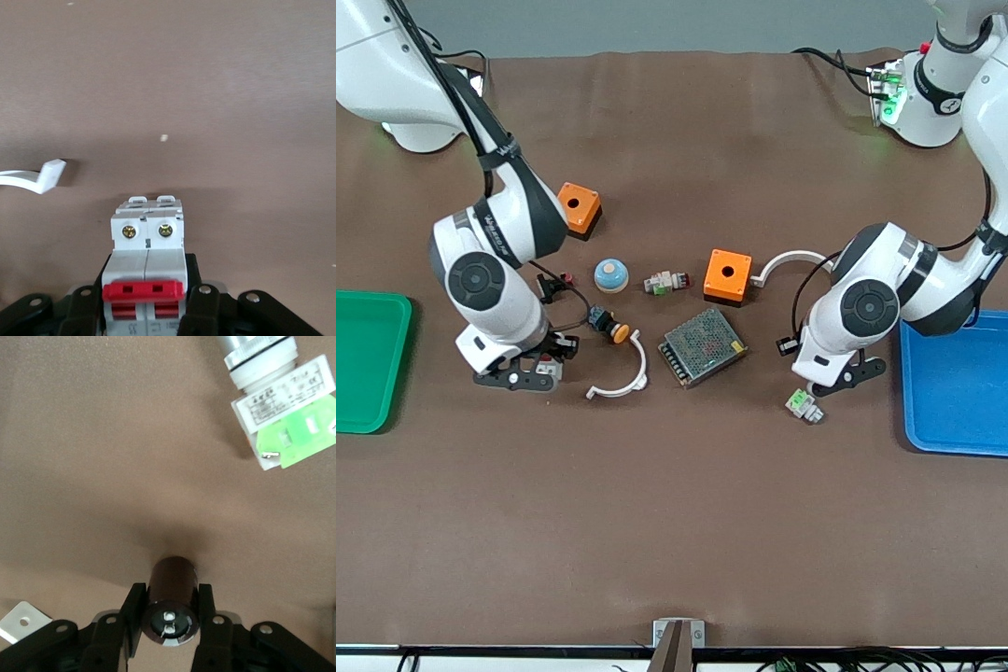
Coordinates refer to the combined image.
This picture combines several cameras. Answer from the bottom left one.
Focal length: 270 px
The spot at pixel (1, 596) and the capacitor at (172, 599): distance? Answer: 135 mm
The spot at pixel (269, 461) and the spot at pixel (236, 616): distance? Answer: 80 mm
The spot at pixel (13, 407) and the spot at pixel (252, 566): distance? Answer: 159 mm
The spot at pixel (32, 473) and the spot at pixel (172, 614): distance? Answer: 109 mm
